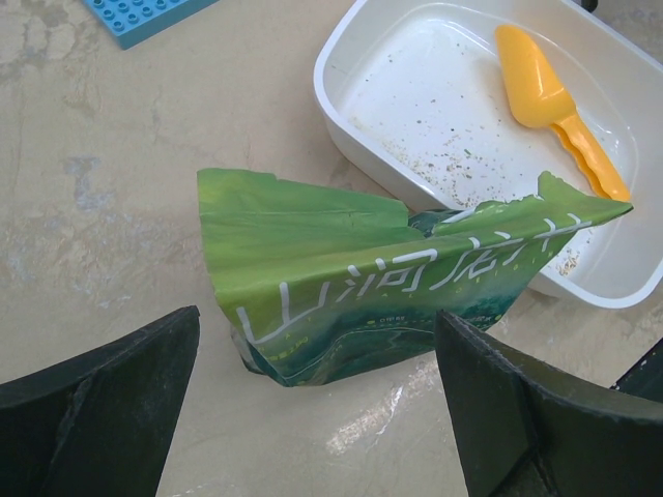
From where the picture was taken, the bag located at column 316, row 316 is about 193 mm away.
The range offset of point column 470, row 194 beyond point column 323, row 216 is 189 mm.
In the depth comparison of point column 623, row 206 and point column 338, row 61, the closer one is point column 623, row 206.
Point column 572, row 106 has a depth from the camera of 412 mm.
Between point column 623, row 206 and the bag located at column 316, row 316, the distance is 181 mm.
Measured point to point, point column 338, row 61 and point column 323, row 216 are 209 mm apart.
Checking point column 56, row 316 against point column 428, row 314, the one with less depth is point column 428, row 314.
